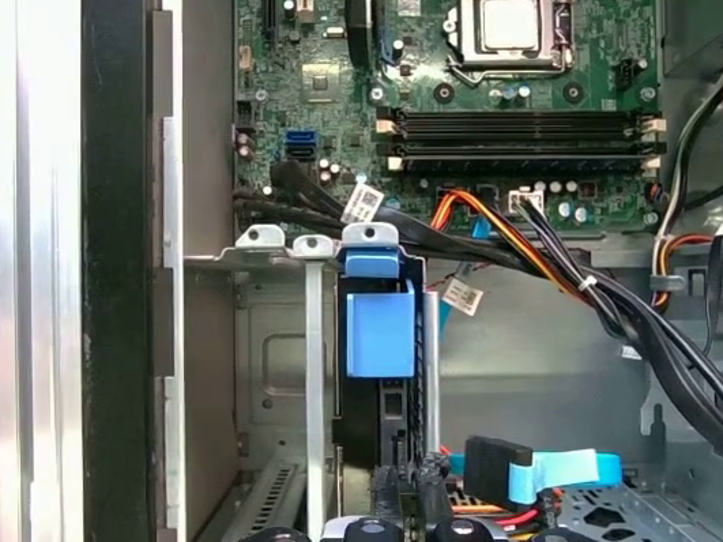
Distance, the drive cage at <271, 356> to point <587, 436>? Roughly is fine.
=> 8 inches or so.
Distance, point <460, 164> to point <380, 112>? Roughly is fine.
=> 2 inches or so.
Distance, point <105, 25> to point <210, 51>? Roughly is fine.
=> 4 inches or so.
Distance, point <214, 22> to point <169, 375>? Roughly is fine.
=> 7 inches or so.
